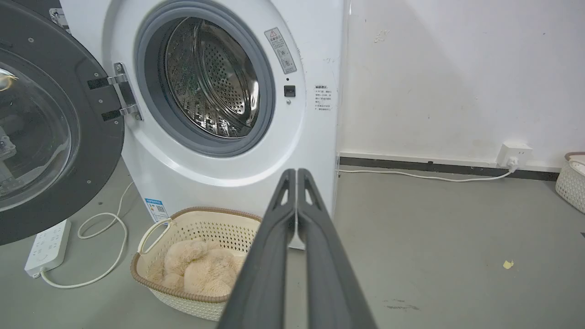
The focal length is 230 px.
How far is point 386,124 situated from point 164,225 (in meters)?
0.95

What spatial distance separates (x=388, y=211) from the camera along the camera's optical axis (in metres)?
0.82

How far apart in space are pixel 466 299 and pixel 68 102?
1.01 m

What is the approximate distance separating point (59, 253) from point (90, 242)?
8.5 centimetres

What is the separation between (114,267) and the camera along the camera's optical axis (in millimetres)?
663

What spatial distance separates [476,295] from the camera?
0.54 metres

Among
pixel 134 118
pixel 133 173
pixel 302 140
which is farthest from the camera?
pixel 133 173

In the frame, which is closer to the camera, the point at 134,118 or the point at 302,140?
the point at 302,140

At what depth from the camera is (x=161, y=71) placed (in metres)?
0.56

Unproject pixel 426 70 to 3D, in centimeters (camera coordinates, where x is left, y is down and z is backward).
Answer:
(-49.4, -33.4, -81.6)

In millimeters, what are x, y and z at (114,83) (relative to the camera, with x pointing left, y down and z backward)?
(409, -180, -510)

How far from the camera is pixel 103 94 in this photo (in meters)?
0.49

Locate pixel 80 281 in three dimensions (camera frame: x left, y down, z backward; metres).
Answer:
(0.617, 0.352, -0.626)

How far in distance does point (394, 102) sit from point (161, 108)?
817 millimetres

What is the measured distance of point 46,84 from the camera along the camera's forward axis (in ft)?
1.33

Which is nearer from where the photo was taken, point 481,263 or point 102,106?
point 102,106

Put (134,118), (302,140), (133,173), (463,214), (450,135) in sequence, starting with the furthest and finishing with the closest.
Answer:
1. (450,135)
2. (463,214)
3. (133,173)
4. (134,118)
5. (302,140)

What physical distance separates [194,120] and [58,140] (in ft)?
0.95

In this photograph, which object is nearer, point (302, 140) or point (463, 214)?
point (302, 140)

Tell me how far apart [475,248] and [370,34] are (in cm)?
78.1

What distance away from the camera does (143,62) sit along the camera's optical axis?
497mm

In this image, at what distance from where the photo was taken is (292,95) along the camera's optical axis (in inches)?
17.53

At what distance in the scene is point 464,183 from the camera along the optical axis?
3.039ft
